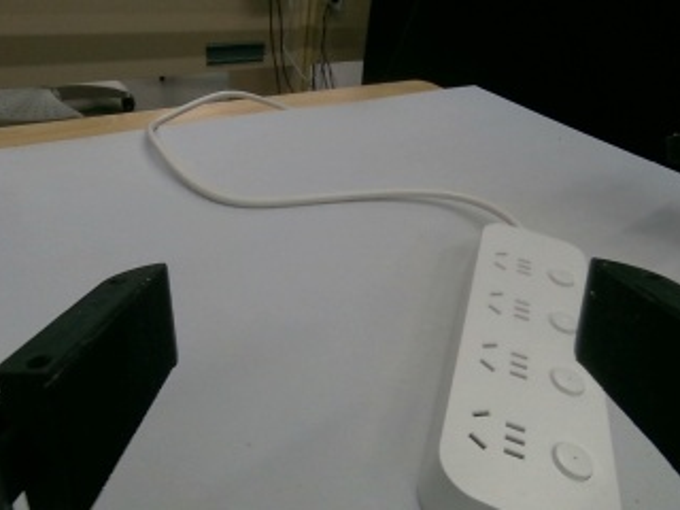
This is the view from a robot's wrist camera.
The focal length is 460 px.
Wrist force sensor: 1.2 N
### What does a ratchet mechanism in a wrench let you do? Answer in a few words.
Turn a fastener without repositioning the wrench

### what is distance between the power strip at column 519, row 372 and the surface at column 447, row 109
Reply in plain English.
About 45 centimeters.

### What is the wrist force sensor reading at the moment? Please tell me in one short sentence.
The wrist force sensor reads 1.2 N.

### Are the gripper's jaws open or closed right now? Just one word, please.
Open

### hey which is further back, the power strip at column 519, row 372 or the surface at column 358, row 71
Reply in plain English.
That's the surface at column 358, row 71.

### distance camera the surface at column 508, row 315
Reply in plain English.
Depth: 24 centimeters.

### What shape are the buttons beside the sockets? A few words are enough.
Round, like small discs

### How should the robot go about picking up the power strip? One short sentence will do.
Grip it by the sides of its body and avoid tugging on the cord.

